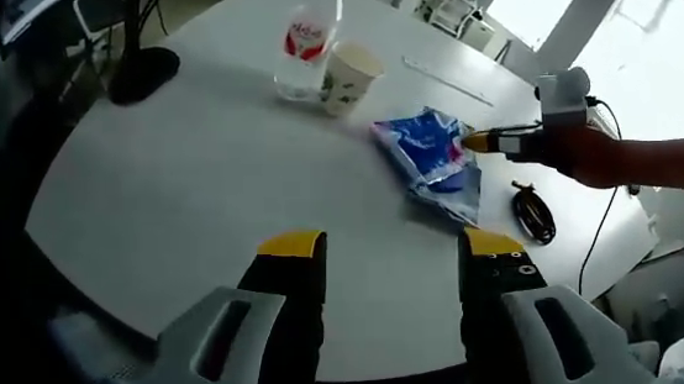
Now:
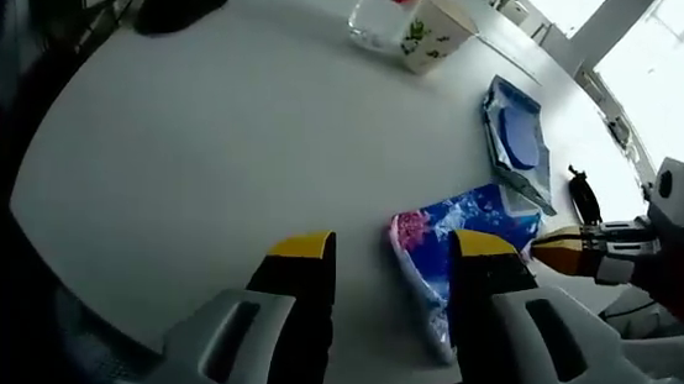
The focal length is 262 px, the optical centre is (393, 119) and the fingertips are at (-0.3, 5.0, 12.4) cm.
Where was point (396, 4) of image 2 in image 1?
[305, 61]
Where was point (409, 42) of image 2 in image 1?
[324, 91]
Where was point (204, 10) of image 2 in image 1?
[160, 80]
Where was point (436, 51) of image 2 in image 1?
[346, 96]
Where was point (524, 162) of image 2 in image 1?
[445, 185]
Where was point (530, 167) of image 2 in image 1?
[455, 189]
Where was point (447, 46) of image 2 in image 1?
[354, 91]
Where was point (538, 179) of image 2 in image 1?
[465, 199]
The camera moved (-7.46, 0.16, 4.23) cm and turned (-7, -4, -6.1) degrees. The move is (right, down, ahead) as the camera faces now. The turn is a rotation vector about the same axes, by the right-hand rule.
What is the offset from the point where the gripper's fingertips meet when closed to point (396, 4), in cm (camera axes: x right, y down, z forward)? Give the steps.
In image 1: (305, 61)
Lens distortion: too large to triangulate
Depth ≈ 23.5 cm
Right of the camera ≈ 0.4 cm
Down from the camera ≈ -11.1 cm
Offset = (right, down, depth) − fingertips = (0.4, -11.1, 23.5) − (-0.3, 5.0, 12.4) = (0.7, -16.1, 11.1) cm
If I closed now, would that point be between the fingertips? no
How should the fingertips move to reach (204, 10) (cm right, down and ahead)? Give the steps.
In image 1: (160, 80)
Lens distortion: too large to triangulate
Depth ≈ 17.4 cm
Right of the camera ≈ -16.9 cm
Down from the camera ≈ -9.8 cm
Offset = (right, down, depth) − fingertips = (-16.9, -9.8, 17.4) − (-0.3, 5.0, 12.4) = (-16.6, -14.8, 5.0) cm
If I closed now, would that point be between the fingertips? no
